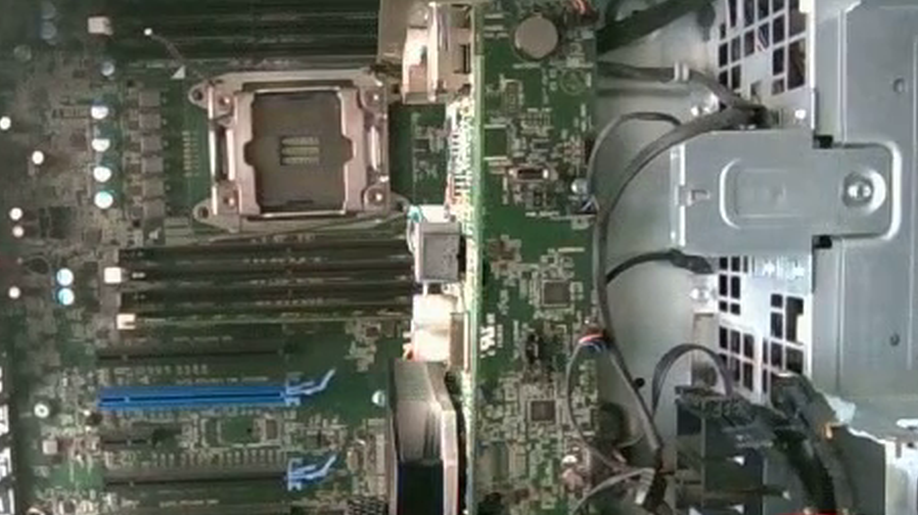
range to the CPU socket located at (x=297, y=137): 38.1 cm
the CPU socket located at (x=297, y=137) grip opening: 8.2 cm
